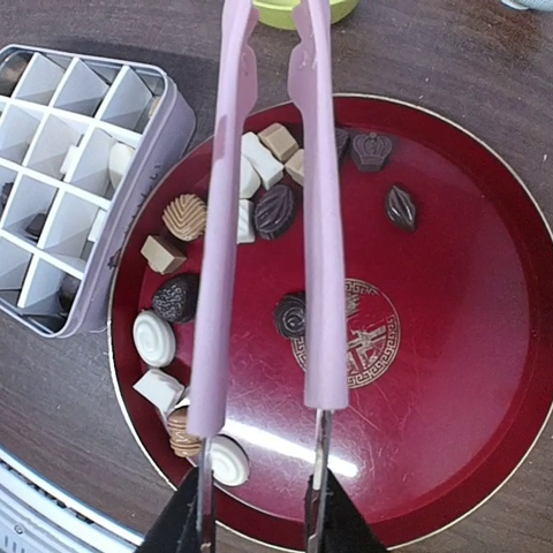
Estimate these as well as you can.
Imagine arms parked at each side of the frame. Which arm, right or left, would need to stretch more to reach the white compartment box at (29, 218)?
right
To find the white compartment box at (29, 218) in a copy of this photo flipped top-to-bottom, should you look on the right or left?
left
